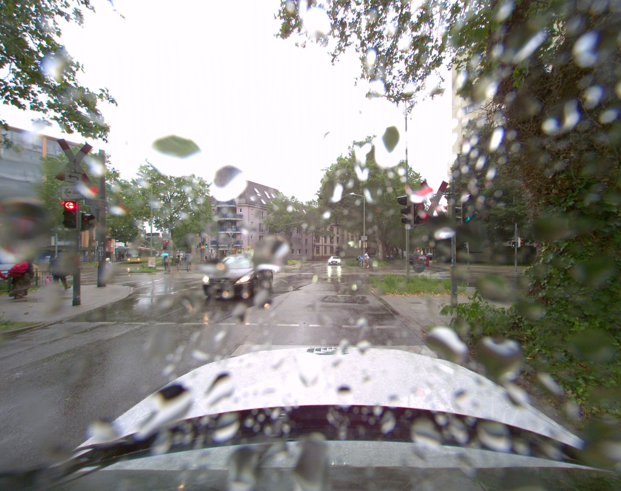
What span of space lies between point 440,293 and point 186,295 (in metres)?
9.26

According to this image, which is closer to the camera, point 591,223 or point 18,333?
point 18,333

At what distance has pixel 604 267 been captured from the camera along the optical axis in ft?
68.0

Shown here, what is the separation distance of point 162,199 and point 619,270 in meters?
54.2

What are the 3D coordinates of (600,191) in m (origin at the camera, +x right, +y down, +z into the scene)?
(28.93, -5.30, 23.70)

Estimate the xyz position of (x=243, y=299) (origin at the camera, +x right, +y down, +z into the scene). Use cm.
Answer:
(-223, 179, 859)

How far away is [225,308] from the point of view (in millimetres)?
8669

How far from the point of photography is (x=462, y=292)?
8.89 metres

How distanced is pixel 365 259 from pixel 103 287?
79.5 ft

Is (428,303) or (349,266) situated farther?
(349,266)

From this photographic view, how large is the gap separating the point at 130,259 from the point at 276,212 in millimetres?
27209

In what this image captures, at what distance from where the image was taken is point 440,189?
6894mm

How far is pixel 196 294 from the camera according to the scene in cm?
937

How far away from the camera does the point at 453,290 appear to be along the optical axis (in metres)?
9.17

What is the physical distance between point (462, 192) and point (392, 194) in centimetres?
181

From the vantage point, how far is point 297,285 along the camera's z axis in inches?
462

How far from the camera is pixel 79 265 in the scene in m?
8.21

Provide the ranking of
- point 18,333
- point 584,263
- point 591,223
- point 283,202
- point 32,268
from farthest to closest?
point 283,202
point 591,223
point 584,263
point 32,268
point 18,333

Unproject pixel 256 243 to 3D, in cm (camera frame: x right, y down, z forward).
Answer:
(-1183, -46, 5614)

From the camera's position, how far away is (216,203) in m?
54.0

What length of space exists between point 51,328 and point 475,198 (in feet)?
33.6

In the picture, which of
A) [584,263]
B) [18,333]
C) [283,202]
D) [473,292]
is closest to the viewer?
[18,333]

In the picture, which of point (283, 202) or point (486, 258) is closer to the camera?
point (486, 258)
